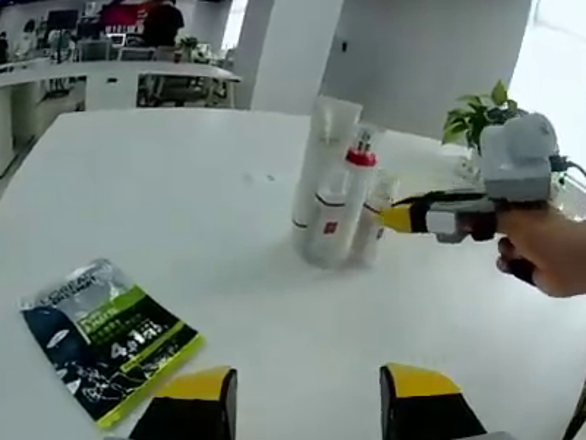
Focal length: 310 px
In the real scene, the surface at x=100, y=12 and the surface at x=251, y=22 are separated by 2848 mm, point to point.
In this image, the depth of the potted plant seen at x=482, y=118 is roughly 896 mm.
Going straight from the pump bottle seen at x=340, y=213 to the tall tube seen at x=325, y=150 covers 71 mm.
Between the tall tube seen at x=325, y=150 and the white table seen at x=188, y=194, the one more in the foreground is the tall tube.
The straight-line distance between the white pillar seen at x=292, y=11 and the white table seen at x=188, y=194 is 2575 mm.
